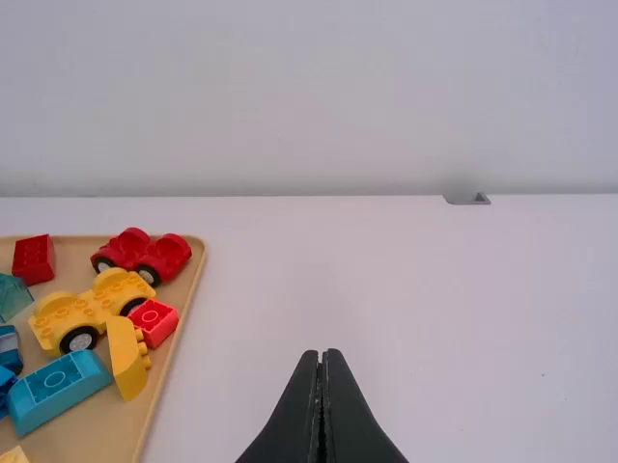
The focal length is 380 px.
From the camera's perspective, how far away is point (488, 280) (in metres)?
0.41

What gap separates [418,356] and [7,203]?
59.4 cm

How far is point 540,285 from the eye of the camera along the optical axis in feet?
1.33

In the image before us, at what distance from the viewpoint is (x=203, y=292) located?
38.8 centimetres

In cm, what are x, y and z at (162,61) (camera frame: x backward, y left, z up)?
(-48.4, 20.0, 22.6)

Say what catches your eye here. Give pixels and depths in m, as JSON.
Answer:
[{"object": "tray", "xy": [106, 425], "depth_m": 0.268}, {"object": "yellow car", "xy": [78, 313], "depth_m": 0.328}]

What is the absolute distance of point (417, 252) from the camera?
1.492 ft

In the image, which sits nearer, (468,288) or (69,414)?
(69,414)

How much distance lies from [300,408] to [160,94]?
536 millimetres

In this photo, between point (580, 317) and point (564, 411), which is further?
point (580, 317)

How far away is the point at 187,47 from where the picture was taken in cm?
47.7

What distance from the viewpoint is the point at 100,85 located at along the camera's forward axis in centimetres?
49.5

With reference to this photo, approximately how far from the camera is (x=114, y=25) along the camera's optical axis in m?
0.46

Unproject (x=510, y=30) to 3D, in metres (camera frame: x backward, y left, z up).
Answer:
(-0.487, -0.252, 0.268)

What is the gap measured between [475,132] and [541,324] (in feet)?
1.02

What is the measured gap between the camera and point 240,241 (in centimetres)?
46.6

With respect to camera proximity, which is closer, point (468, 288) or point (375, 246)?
point (468, 288)

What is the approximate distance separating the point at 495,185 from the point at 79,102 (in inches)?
24.61
